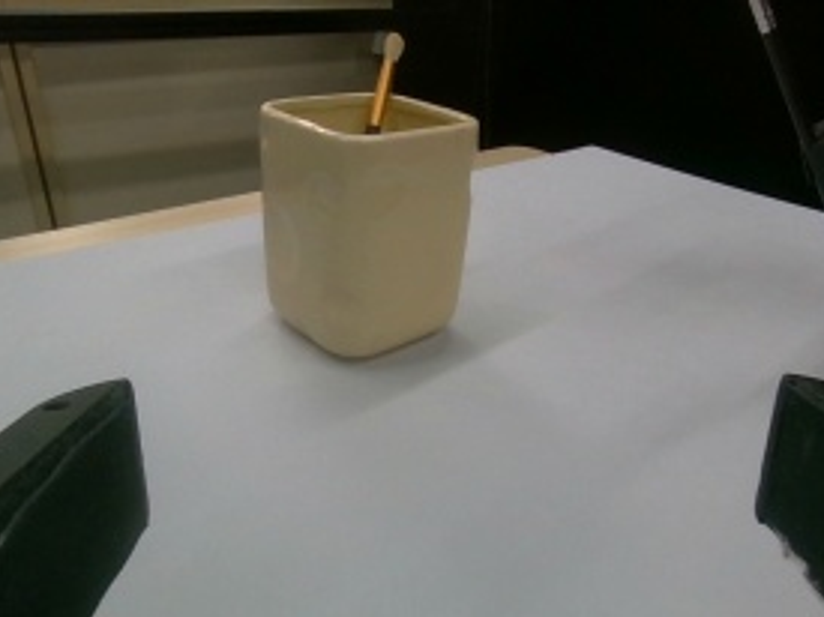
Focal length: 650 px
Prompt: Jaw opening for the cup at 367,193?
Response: 9.6 centimeters

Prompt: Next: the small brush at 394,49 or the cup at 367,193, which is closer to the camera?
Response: The cup

